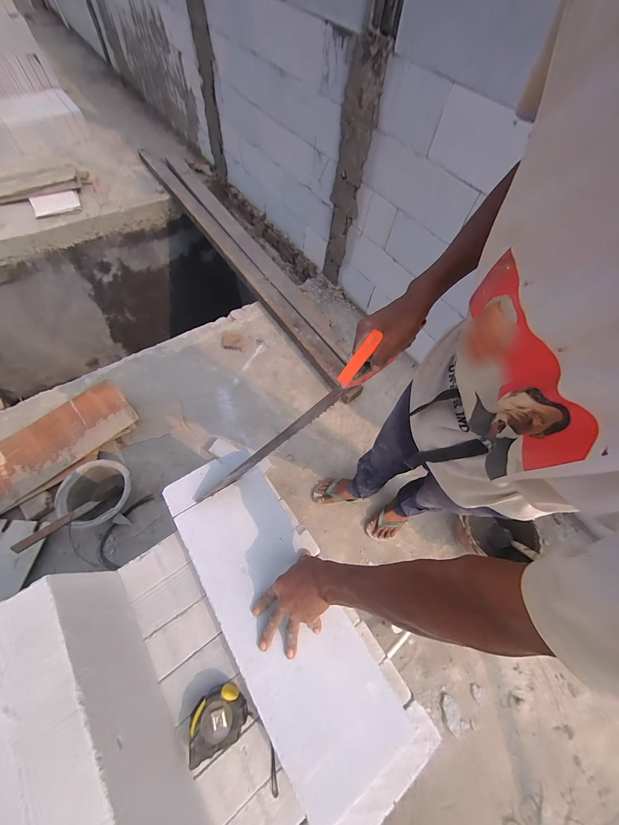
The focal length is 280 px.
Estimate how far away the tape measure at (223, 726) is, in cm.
48.9
